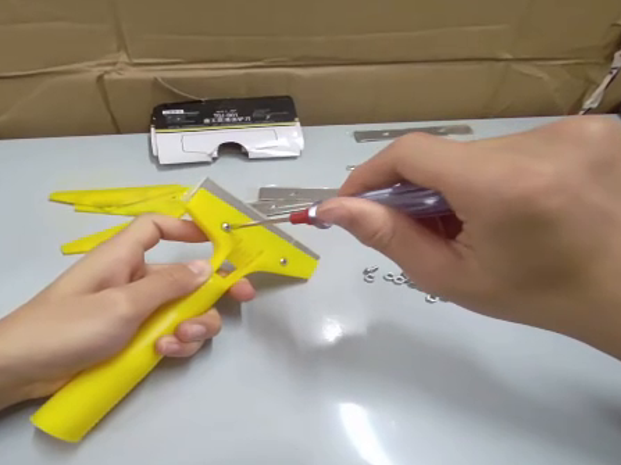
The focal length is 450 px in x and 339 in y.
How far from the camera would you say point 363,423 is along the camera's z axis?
0.217m

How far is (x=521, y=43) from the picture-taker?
420mm

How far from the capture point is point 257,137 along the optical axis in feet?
1.246

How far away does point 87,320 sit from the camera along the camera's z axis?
178mm

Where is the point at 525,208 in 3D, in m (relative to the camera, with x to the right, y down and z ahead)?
(0.058, -0.007, 0.138)

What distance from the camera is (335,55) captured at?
404 millimetres

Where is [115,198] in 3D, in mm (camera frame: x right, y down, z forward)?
(-145, -33, 328)

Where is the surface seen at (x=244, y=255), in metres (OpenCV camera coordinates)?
(-0.038, 0.018, 0.253)

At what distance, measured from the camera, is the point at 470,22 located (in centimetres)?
40.2

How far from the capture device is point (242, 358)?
0.238 m

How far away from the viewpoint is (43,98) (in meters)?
0.384

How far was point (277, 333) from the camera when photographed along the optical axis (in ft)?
0.828
